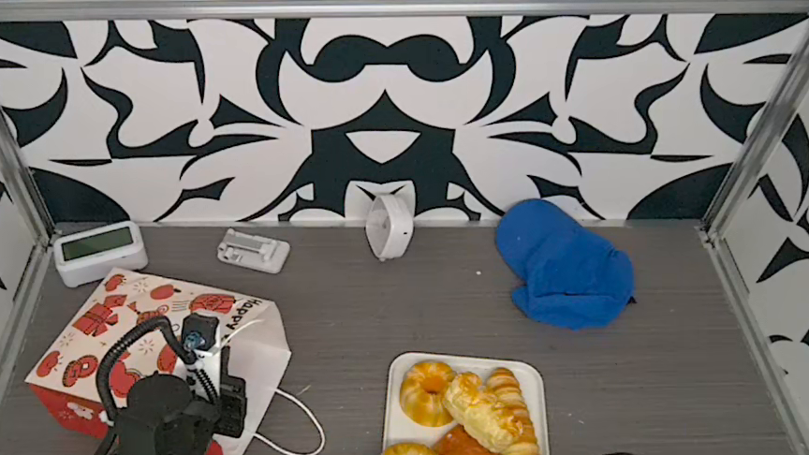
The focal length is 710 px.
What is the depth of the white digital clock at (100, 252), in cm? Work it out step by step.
Real size ≈ 14.1 cm
Edge pixels: (55, 264), (145, 241)
Apparent size = √((145 − 55)² + (264 − 241)²) = 93 px
Distance from the camera = focal length × real size / apparent size = 710 × 14.1 / 93 = 107.6 cm
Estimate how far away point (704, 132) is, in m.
1.135
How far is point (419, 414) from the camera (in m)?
0.964
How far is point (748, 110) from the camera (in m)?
1.118
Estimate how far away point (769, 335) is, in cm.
113.2
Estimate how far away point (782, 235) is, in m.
1.094
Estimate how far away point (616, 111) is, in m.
1.120
